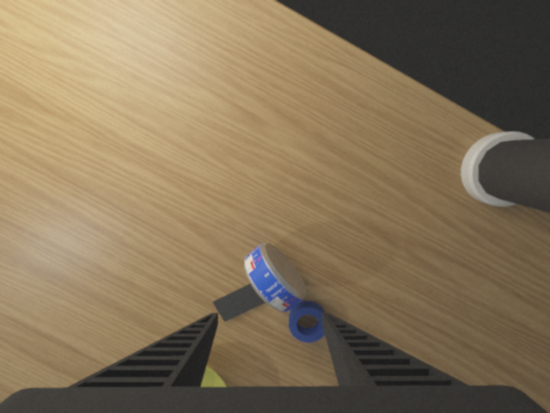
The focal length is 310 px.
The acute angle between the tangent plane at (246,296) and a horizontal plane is 0°.
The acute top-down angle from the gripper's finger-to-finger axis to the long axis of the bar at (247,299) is 29°.
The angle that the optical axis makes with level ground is 78°.
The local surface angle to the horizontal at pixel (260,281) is 24°.
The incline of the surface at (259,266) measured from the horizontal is 46°.
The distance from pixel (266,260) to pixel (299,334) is 14.3 centimeters.
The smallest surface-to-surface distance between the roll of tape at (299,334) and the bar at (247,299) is 2.9 centimeters.
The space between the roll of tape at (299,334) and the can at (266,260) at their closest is 2.5 centimeters.
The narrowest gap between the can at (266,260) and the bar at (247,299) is 1.0 centimeters.
